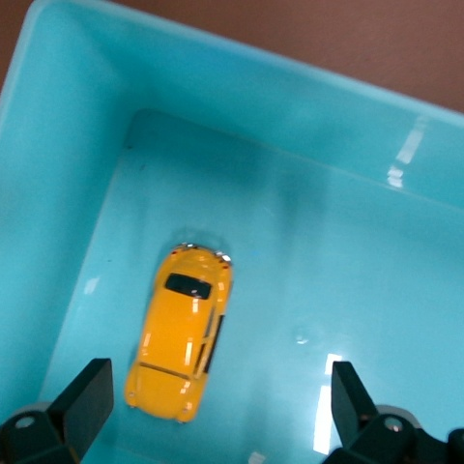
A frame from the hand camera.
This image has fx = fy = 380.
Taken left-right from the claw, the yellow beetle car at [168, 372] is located 4 cm to the left.
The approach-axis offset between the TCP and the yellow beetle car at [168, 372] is 5 cm.
